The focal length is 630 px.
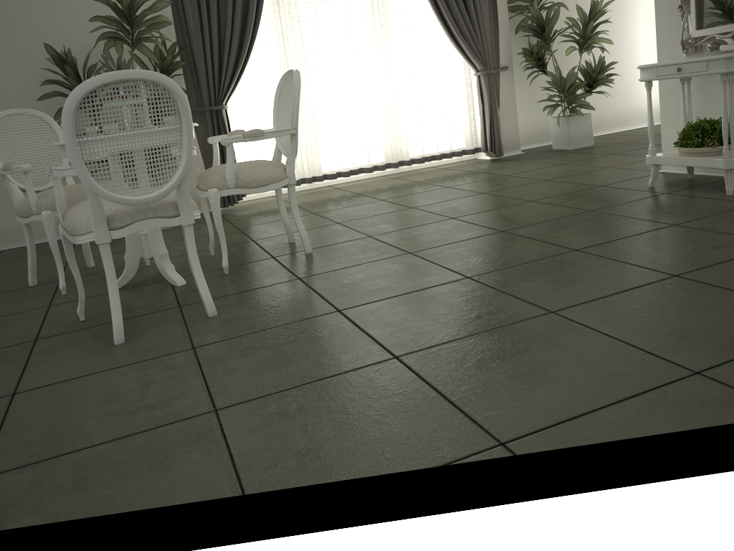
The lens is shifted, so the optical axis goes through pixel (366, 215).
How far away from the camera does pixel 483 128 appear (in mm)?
6617

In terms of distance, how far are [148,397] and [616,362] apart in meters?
1.43

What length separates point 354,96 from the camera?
630 centimetres

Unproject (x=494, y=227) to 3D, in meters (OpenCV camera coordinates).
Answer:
(0.74, 0.07, 3.69)

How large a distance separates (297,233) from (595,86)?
4058 millimetres

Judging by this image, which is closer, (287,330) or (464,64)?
(287,330)

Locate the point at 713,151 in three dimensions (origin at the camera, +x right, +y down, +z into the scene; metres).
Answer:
(2.10, -0.39, 3.83)

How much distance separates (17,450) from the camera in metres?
1.78

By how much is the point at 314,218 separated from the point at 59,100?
2.50 metres

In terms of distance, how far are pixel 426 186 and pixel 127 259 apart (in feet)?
9.55

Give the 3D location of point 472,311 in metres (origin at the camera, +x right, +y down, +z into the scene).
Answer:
(0.40, 0.36, 2.38)

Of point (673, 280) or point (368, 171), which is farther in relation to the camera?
point (368, 171)

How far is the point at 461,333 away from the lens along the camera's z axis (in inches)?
86.0

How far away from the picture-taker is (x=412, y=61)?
21.0ft

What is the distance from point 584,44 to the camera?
6.88m

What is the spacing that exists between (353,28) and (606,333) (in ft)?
15.6

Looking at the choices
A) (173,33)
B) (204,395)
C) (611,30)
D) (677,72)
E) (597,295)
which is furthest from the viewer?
(611,30)

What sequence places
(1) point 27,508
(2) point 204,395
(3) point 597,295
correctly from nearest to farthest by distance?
1. (1) point 27,508
2. (2) point 204,395
3. (3) point 597,295

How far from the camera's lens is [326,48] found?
6.10 metres

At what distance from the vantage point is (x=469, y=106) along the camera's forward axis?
22.0 ft

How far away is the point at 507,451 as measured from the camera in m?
1.45

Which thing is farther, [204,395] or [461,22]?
[461,22]

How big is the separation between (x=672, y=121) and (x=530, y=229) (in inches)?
72.8
